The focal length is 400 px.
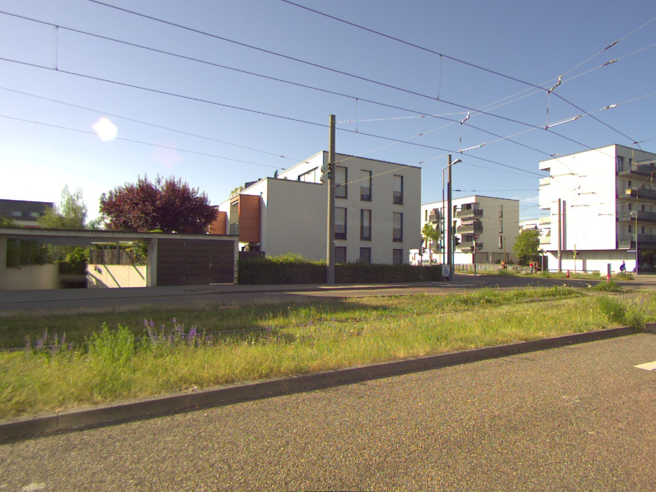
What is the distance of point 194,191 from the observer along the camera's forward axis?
2976cm

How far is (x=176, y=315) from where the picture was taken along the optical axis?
9.43m

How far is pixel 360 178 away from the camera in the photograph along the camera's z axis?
102 feet

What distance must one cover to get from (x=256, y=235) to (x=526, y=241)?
52568mm

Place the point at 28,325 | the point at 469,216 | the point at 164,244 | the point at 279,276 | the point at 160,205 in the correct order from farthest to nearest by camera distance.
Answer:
the point at 469,216 > the point at 160,205 > the point at 279,276 > the point at 164,244 > the point at 28,325

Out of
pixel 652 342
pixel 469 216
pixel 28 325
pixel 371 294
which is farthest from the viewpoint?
pixel 469 216

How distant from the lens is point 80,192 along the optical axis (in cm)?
5361

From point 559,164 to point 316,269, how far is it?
165ft

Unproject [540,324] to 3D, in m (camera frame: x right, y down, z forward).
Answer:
(4.07, 1.44, 7.61)

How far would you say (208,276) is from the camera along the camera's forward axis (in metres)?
21.5

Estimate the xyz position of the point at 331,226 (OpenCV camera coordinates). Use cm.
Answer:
(29, -138, 2946)

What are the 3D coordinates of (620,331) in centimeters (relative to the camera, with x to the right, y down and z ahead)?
(568, 159, 768)

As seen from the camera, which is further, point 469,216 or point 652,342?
point 469,216

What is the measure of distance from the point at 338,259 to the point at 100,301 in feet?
62.3

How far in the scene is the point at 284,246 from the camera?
27.5 meters

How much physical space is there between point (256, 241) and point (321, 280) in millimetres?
5888

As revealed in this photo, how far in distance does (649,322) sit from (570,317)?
2099 mm

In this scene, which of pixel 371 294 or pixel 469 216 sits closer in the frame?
pixel 371 294

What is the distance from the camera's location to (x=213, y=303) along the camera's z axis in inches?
479

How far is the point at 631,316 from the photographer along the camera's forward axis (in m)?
8.13

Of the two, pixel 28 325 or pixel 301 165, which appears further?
pixel 301 165

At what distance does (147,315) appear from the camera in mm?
9206

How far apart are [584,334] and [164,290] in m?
15.7
